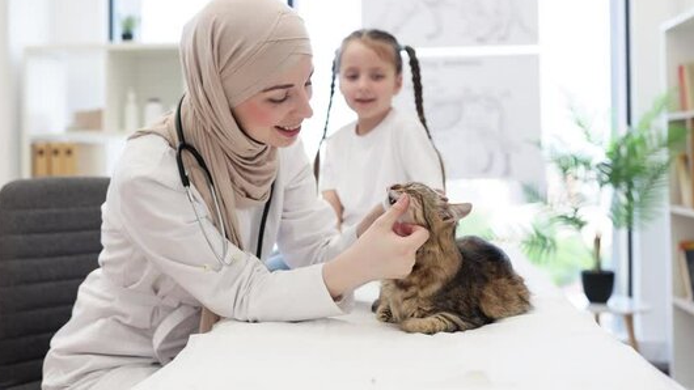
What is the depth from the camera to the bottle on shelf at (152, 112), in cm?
409.0
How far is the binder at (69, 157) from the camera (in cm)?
405.9
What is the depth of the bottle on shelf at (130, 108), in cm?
404.7
